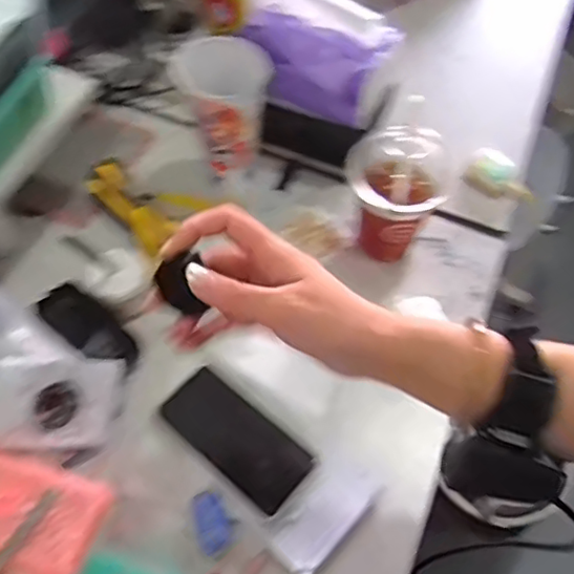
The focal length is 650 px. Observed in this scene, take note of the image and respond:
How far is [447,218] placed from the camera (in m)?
0.730

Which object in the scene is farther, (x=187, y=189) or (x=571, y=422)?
(x=187, y=189)

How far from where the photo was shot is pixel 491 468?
0.390 metres

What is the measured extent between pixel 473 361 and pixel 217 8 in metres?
0.557

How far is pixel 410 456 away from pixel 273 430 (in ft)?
0.413

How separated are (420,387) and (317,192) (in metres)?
0.405

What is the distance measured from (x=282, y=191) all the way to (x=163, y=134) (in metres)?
0.169

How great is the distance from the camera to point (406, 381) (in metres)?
0.405

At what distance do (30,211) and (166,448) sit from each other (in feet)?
0.990

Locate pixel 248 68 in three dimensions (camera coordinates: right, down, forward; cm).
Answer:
(-3.7, -22.1, 65.8)

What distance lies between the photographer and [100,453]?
0.587 metres

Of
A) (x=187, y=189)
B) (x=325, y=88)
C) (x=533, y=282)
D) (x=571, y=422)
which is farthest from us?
(x=533, y=282)

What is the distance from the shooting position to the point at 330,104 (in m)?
0.684

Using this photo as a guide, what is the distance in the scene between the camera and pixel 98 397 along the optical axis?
57.0 centimetres

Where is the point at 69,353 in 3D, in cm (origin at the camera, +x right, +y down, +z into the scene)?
(-17.9, 5.4, 57.0)

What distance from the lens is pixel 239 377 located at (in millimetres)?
605

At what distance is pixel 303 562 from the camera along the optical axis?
54.0cm

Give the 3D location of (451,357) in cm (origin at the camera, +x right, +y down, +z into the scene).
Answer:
(10.1, 4.3, 38.8)

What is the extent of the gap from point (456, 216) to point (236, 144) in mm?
262

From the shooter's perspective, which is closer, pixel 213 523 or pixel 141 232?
pixel 213 523

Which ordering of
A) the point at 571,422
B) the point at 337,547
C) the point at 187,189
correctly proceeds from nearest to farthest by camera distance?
the point at 571,422
the point at 337,547
the point at 187,189

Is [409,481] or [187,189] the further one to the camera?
[187,189]

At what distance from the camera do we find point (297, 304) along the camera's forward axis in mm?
379
